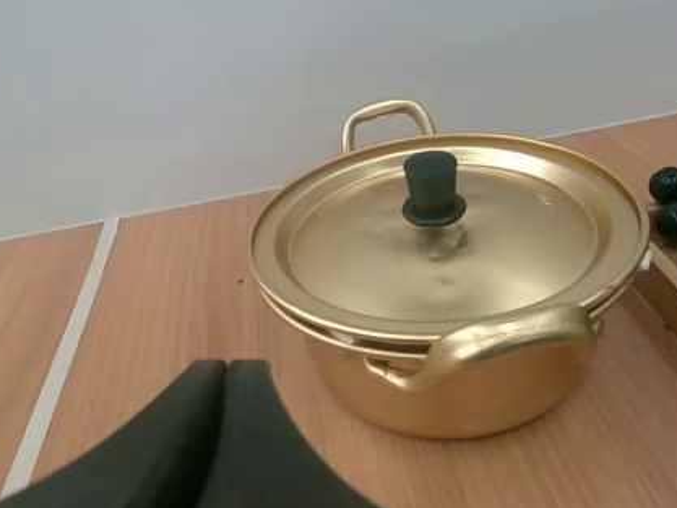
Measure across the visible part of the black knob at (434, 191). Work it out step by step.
Physical span ≈ 3.2 cm
Endpoints: (434, 151), (434, 226)
Span in the image = 226 − 151 = 75 px
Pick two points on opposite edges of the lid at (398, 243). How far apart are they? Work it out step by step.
Physical span ≈ 16.8 cm
Endpoints: (253, 271), (636, 198)
Span in the image = √((636 − 253)² + (271 − 198)²) = 390 px
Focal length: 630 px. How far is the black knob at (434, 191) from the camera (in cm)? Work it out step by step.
Depth = focal length × physical span / span in the image = 630 × 3.2 / 75 = 26.9 cm
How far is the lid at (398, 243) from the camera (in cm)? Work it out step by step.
Depth = focal length × physical span / span in the image = 630 × 16.8 / 390 = 27.1 cm
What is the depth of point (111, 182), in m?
0.490
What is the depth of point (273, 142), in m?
0.480
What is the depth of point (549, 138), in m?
0.487
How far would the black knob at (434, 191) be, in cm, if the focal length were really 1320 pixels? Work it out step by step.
Depth = focal length × physical span / span in the image = 1320 × 3.2 / 75 = 56.3 cm
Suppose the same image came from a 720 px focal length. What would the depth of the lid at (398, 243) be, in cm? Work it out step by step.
Depth = focal length × physical span / span in the image = 720 × 16.8 / 390 = 31.0 cm
